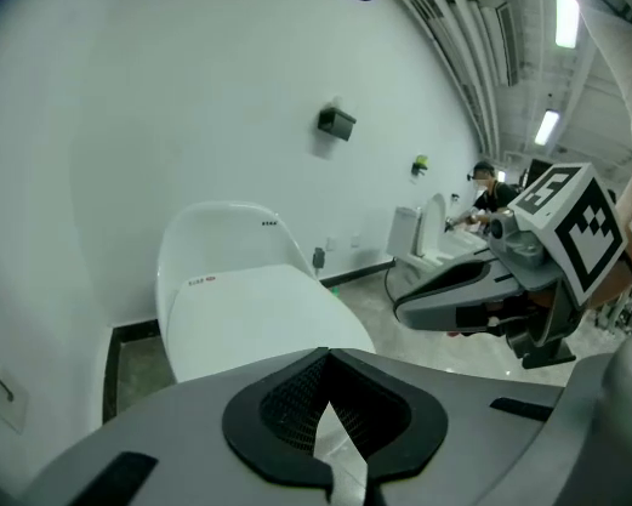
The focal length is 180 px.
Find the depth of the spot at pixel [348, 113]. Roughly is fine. 77cm.
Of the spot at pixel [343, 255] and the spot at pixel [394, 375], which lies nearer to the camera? The spot at pixel [394, 375].
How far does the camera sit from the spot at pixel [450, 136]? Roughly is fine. 170cm.
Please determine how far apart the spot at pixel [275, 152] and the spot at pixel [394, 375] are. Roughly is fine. 88cm.
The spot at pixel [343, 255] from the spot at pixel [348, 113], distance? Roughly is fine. 88cm.
